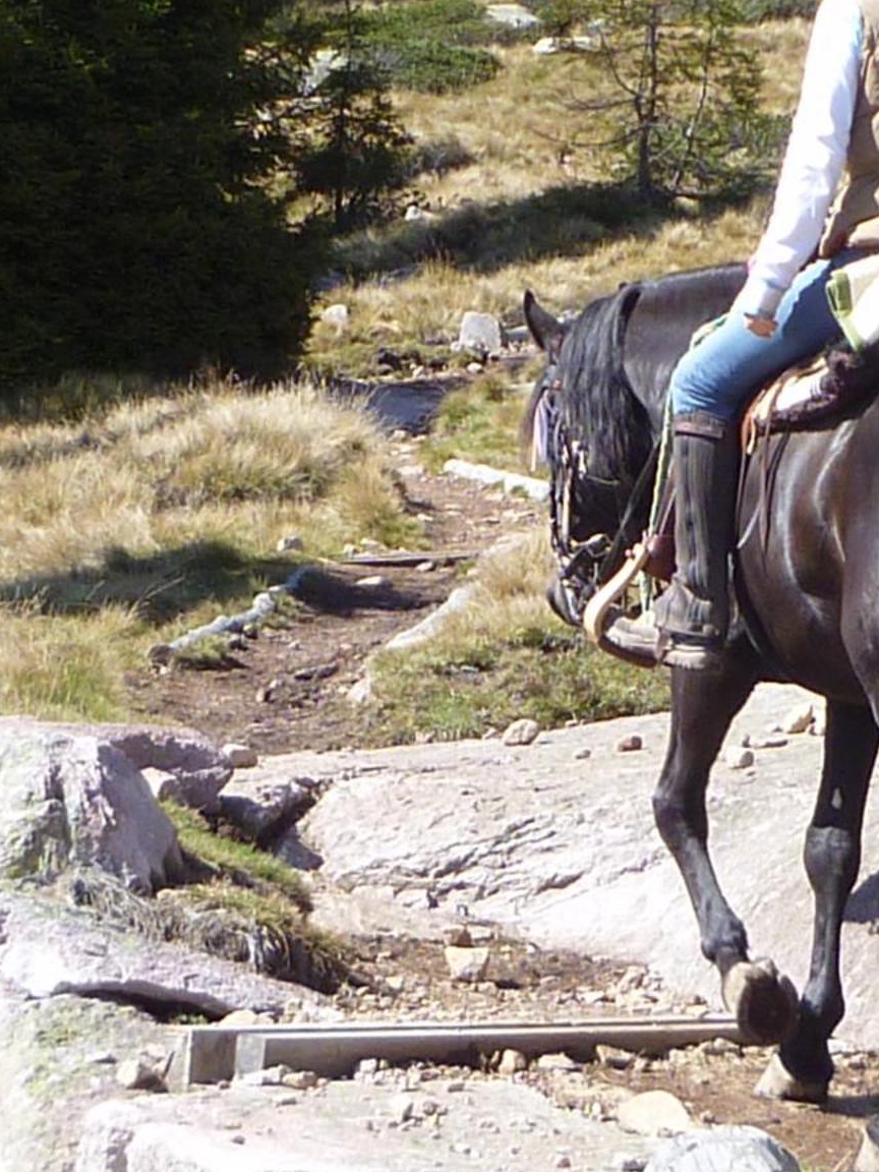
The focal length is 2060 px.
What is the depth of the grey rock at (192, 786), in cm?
722.3
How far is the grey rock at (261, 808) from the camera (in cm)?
739.5
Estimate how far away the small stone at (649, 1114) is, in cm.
489.5
